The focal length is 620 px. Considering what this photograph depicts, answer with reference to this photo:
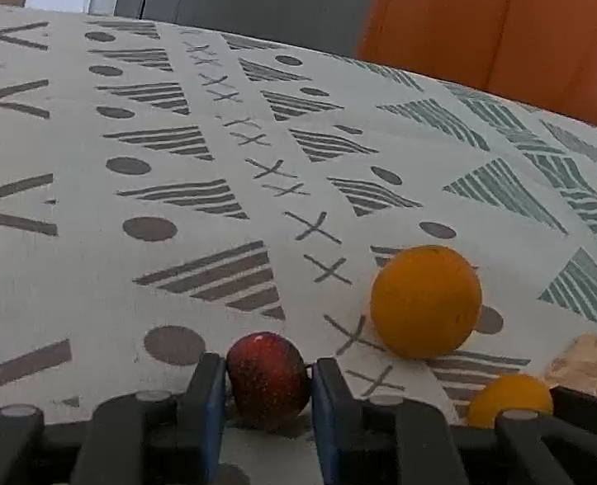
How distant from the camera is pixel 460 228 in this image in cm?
28.1

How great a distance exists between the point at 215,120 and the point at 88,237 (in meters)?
0.119

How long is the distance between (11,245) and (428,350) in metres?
0.141

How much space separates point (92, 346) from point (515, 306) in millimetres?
171

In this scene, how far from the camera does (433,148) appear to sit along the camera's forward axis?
35.5 centimetres

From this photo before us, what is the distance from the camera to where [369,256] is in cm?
23.9

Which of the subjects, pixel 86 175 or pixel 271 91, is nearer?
pixel 86 175

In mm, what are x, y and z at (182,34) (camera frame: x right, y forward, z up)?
(-75, 380, 136)

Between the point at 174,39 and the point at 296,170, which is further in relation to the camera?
the point at 174,39

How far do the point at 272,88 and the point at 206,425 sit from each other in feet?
0.901

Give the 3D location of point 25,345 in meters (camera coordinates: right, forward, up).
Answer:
(-0.074, 0.154, -0.028)

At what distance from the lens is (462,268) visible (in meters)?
0.201

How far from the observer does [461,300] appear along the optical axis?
0.644 ft

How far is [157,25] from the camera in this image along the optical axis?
0.380 metres

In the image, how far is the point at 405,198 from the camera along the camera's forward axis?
0.288m

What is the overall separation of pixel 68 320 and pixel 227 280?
0.056 meters

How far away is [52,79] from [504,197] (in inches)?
9.75

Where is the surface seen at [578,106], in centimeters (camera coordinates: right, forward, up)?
(39.8, 79.4, 19.0)

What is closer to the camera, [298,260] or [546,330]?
[298,260]

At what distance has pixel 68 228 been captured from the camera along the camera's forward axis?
0.649 feet

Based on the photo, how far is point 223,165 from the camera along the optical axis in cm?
26.3

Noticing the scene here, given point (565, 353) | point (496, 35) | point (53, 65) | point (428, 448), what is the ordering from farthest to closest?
point (496, 35)
point (53, 65)
point (565, 353)
point (428, 448)

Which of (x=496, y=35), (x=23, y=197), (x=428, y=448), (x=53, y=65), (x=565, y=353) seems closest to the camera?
(x=428, y=448)
